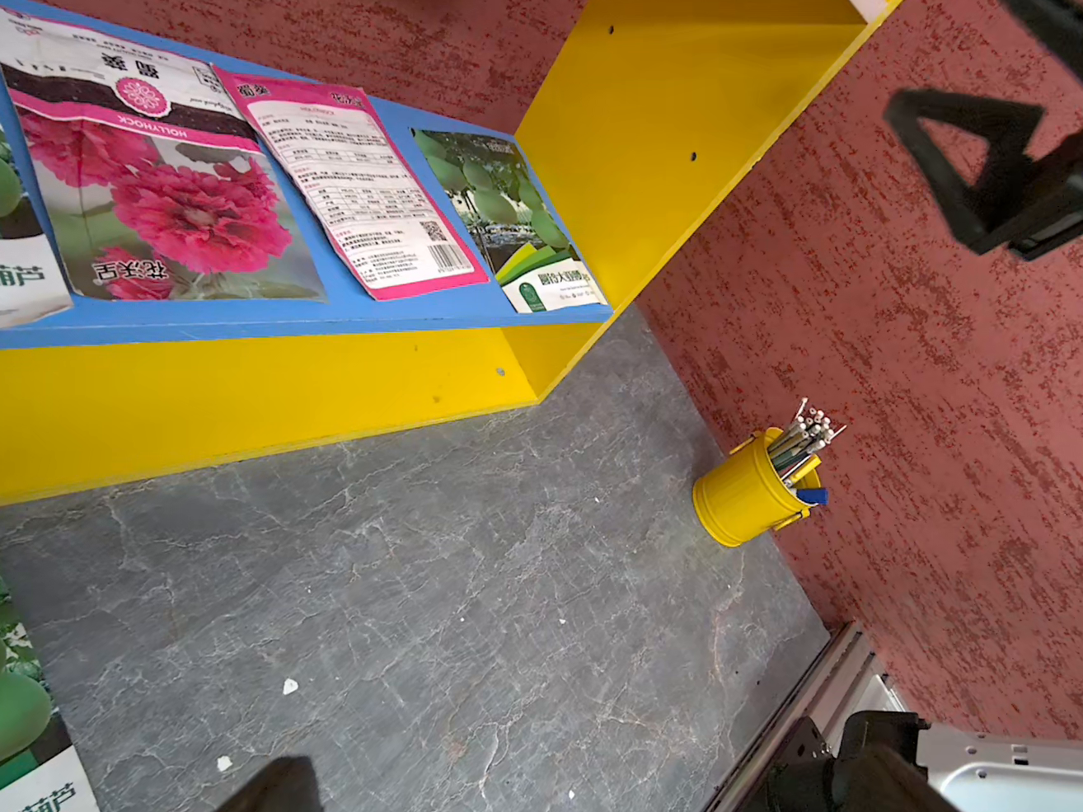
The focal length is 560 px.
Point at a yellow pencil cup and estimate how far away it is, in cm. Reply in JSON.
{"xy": [743, 500], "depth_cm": 63.4}
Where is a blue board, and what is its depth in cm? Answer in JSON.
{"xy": [100, 321], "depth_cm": 23.9}
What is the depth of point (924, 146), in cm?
28.3
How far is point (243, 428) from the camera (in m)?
0.397
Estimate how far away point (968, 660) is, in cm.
69.1
